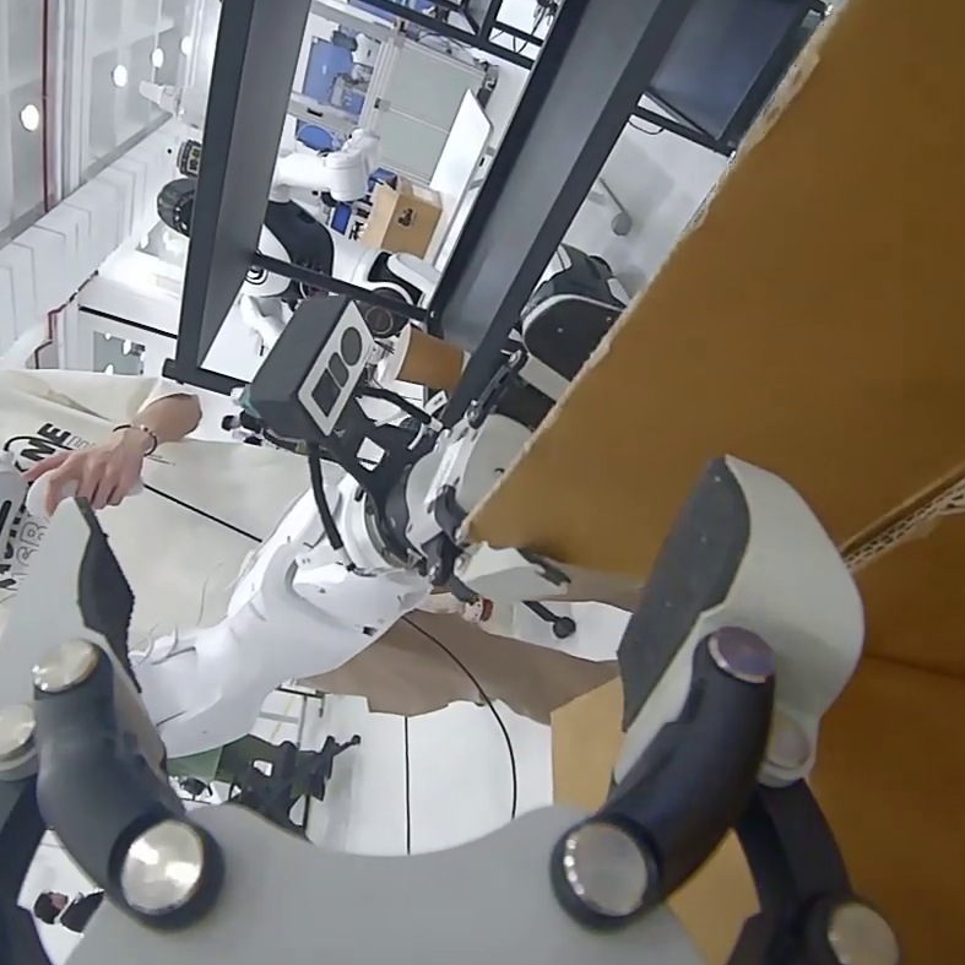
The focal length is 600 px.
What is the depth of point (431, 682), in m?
0.891
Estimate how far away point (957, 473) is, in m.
0.160
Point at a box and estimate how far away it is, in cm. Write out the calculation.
Pixel: (401, 223)
Endpoints: (370, 209), (436, 228)
Size in pixels = sqrt((436 - 370)**2 + (228 - 209)**2) = 69 px
Actual size ~ 18.9 cm
Depth = focal length * actual size / size in pixels = 600 * 18.9 / 69 = 164.3 cm
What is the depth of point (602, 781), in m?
0.245
